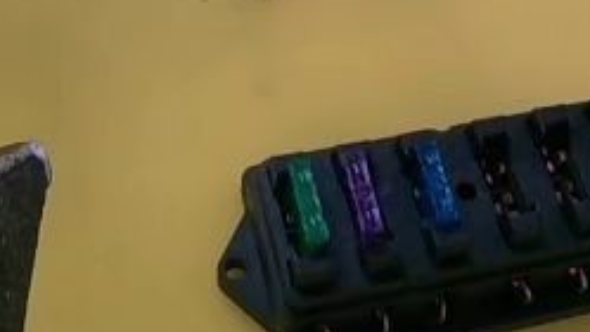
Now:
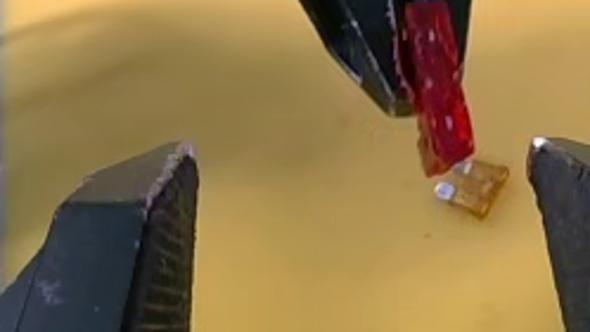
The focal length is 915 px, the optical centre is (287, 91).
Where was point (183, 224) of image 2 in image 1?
on the gripper
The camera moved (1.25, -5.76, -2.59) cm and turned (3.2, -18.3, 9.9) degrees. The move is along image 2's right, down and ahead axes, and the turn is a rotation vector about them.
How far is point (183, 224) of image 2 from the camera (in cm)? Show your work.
In image 1: it moves with the camera, so can't triangulate
Depth by eye ≈ 9.0 cm
